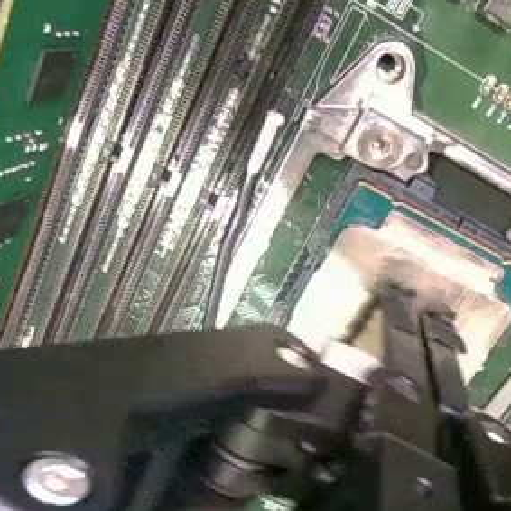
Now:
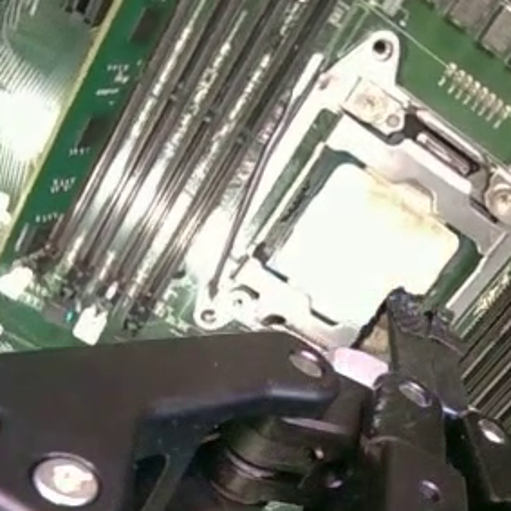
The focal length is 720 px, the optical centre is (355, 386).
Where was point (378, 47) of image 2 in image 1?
[384, 65]
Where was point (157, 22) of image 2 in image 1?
[73, 66]
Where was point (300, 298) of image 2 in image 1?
hidden
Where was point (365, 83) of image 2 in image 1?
[371, 116]
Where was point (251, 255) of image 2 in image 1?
hidden
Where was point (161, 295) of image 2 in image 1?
hidden
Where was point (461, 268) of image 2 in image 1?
out of view
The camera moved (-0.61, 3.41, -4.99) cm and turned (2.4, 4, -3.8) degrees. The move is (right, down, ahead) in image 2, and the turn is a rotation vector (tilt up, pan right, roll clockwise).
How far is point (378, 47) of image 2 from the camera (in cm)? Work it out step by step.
Match in image 1: (384, 65)
Lens distortion: small
With the camera's turn undone = (384, 65) rotated by (-2.4, -4, 3.8) degrees = (354, 102)
Parallax in y = 102 - 47 = 55 px
Pixels from centre = 102 - 386 = -284 px
Depth = (focal length * move down - pixels from centre * move ahead) / parallax = (720 * 3.41 - (-284) * (-4.99)) / 55 = (2455.2 - 1417.16) / 55 = 1038.04 / 55 = 18.9 cm
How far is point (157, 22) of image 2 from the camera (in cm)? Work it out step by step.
Match in image 1: (73, 66)
Lens distortion: small
With the camera's turn undone = (73, 66) rotated by (-2.4, -4, 3.8) degrees = (41, 73)
Parallax in x = 41 - 157 = -116 px
Pixels from centre = 41 - 355 = -314 px
Depth = (focal length * move right - pixels from centre * move ahead) / parallax = (720 * (-0.61) - (-314) * (-4.99)) / (-116) = (-439.2 - 1566.86) / (-116) = -2006.06 / (-116) = 17.3 cm
